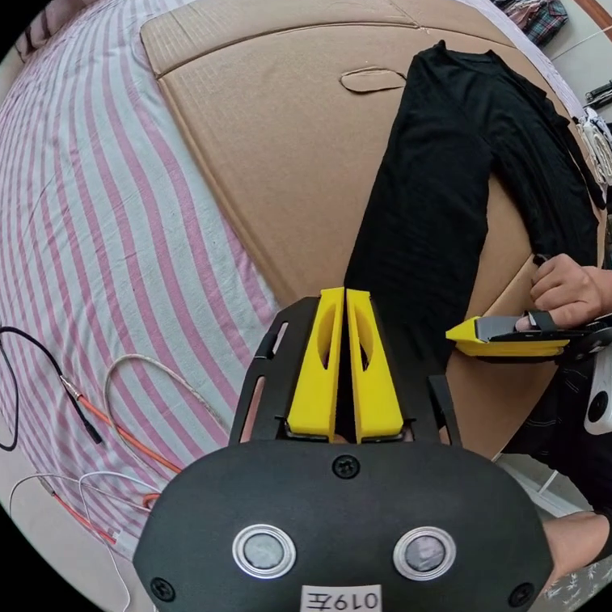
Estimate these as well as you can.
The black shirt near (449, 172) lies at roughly 0.251 m from the camera.
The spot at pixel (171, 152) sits 0.235 m from the camera.
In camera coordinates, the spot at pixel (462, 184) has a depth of 0.255 m.
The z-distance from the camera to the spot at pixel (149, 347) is 0.244 m.
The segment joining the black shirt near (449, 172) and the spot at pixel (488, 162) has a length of 0.114 m.
